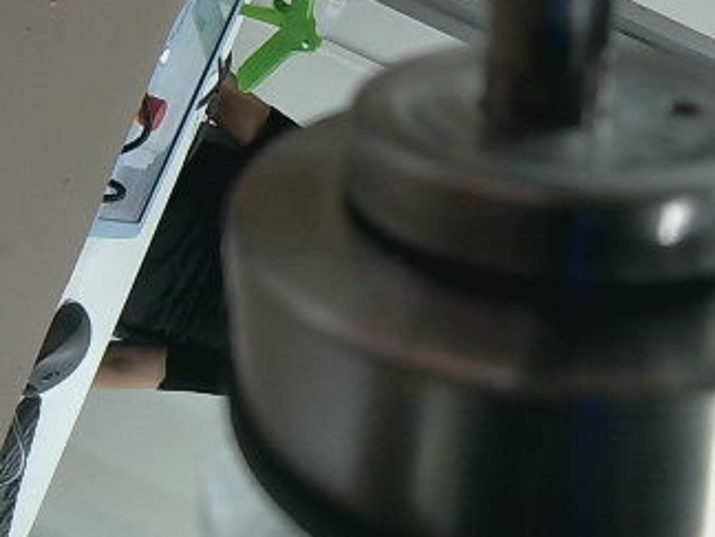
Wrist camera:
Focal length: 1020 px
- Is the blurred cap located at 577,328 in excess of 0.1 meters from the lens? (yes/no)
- yes
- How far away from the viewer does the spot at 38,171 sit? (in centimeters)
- 50.5 centimeters
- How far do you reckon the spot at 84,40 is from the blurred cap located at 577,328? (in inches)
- 13.6 inches
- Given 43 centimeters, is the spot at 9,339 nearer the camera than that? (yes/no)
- no
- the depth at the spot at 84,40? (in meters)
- 0.486 meters
